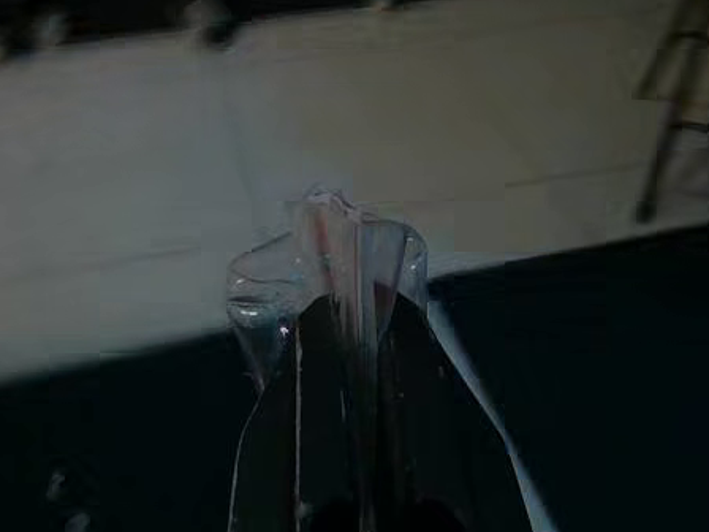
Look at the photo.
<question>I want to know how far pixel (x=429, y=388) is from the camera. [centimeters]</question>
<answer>8.0</answer>
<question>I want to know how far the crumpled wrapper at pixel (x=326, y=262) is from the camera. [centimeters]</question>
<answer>10.6</answer>
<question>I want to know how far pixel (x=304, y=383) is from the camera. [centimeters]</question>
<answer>8.1</answer>
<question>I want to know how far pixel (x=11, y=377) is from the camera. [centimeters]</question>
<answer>90.4</answer>
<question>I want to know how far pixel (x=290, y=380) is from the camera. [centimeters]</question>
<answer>8.1</answer>
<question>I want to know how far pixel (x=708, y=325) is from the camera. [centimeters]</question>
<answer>101.4</answer>
